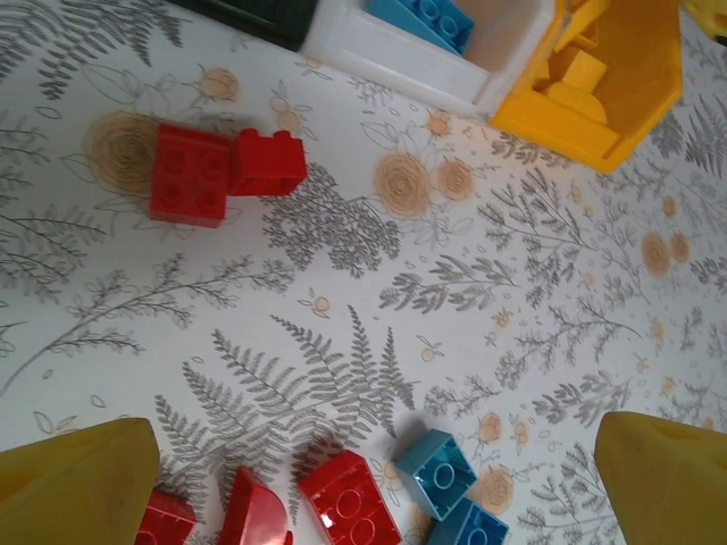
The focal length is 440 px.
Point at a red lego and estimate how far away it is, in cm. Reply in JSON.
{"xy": [342, 493], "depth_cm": 20.8}
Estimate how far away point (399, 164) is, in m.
0.274
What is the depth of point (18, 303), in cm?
17.9
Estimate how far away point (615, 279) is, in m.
0.357
